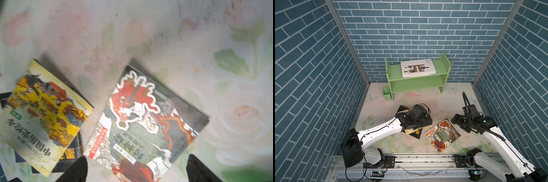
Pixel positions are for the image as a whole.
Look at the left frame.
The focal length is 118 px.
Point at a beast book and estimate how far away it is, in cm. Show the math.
Position in the image: (146, 120)
Endpoints: (106, 105), (175, 159)
Apparent size = sqrt((175 - 106)^2 + (159 - 105)^2) = 88 px
True size: about 17.1 cm
Distance = focal length * true size / apparent size = 118 * 17.1 / 88 = 22.9 cm
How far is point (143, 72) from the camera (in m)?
0.24
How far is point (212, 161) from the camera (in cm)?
21.0
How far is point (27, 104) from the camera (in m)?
0.30
